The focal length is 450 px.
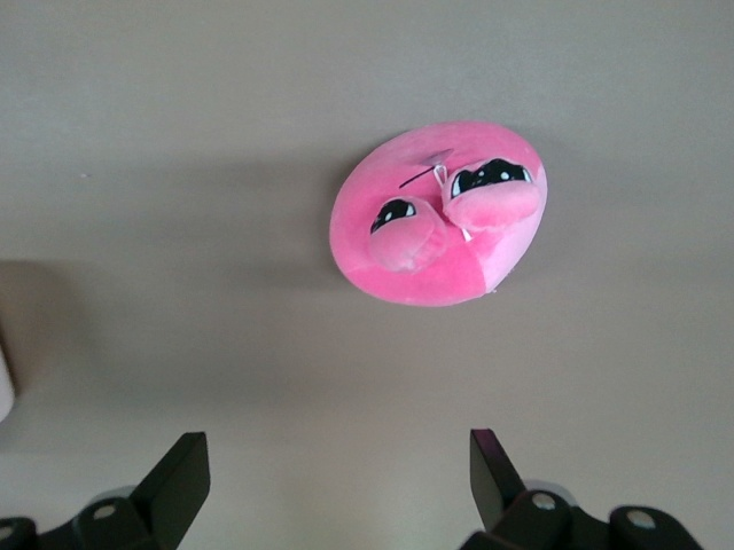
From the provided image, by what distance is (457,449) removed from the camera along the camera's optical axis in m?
0.54

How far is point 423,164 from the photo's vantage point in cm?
31.4

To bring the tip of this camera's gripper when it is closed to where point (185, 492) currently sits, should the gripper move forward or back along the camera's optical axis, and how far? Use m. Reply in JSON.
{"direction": "back", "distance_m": 0.033}

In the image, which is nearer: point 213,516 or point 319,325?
point 319,325

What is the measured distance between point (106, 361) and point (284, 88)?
1.232 ft

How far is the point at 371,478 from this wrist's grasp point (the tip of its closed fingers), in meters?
0.44

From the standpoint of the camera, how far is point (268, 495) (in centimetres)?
57.4

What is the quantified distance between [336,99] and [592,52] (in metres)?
0.23

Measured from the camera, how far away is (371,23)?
1.296 feet

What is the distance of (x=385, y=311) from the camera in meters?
0.48

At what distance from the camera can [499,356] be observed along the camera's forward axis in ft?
1.63

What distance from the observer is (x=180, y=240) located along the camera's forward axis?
18.42 inches

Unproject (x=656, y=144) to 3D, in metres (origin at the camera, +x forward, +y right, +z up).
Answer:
(0.417, 0.272, 0.125)

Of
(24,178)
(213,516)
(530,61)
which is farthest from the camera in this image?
(213,516)

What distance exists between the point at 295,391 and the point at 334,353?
0.229 feet

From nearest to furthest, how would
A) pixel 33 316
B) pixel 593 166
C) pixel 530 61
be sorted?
pixel 530 61
pixel 593 166
pixel 33 316

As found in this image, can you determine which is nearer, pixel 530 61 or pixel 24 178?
pixel 530 61

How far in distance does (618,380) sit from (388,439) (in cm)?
27.4

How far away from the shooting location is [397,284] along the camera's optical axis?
0.35m

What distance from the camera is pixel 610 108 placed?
0.41 m

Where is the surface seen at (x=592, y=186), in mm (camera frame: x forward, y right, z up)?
(432, 218, 89)

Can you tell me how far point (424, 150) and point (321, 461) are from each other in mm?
407

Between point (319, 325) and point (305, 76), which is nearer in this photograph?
point (305, 76)

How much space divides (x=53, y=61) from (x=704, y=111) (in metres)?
0.61

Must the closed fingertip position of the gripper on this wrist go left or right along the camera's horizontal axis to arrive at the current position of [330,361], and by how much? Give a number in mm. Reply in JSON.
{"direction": "left", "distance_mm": 34}

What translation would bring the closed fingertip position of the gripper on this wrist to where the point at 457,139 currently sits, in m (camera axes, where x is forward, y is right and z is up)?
(0.161, 0.075, 0.161)

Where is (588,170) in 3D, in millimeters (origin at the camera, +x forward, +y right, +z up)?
(427, 212, 104)
